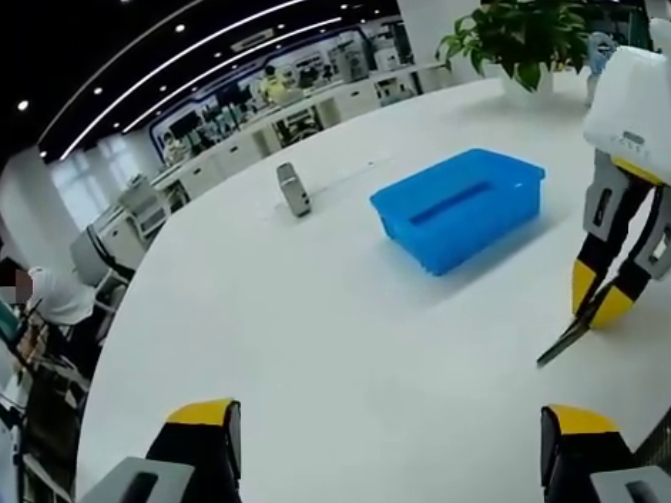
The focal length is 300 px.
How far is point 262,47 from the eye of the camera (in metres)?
4.375

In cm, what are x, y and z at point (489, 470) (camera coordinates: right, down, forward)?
(8.5, 13.3, 12.7)

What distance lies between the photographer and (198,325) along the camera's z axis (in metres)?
0.376

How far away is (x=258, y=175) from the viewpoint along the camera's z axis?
2.822 feet

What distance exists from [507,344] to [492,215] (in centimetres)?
12.6

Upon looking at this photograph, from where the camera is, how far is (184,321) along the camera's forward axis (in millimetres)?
402

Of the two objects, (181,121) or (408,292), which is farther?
(181,121)

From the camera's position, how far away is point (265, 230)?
0.520 metres

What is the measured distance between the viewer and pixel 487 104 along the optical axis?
0.682 m

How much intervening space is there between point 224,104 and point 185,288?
17.623 feet

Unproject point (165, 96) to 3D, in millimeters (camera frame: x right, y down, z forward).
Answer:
(-3350, -2855, 4464)

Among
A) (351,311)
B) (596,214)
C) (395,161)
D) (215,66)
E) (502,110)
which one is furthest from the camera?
(215,66)

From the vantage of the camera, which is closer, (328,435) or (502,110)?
(328,435)

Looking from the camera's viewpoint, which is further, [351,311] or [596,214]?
[351,311]

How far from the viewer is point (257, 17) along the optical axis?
157.29 inches

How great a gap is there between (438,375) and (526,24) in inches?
26.85

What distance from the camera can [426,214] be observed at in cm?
35.2

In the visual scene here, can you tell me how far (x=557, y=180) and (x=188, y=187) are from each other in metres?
2.944

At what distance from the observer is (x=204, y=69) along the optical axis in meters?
4.383

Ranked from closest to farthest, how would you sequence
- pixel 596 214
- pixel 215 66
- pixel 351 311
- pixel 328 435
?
1. pixel 596 214
2. pixel 328 435
3. pixel 351 311
4. pixel 215 66

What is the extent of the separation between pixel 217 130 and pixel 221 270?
208.07 inches

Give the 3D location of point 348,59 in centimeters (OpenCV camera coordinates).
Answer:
(4.2, -215.5, 288.3)

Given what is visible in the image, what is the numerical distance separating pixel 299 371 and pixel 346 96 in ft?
8.894
